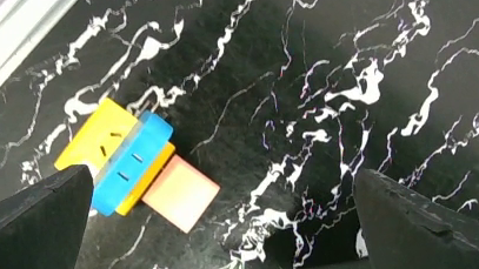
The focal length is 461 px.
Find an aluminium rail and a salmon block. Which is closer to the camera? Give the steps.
Aluminium rail: pixel (30, 8), depth ≈ 37.3 cm
Salmon block: pixel (182, 193), depth ≈ 33.3 cm
Compare the depths: 33.3 < 37.3
Answer: salmon block
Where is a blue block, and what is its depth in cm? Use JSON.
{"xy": [135, 165], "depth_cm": 25.4}
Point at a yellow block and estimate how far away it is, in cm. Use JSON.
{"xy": [89, 140], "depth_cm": 30.8}
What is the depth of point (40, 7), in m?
0.374
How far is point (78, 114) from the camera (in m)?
0.367
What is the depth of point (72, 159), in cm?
30.6
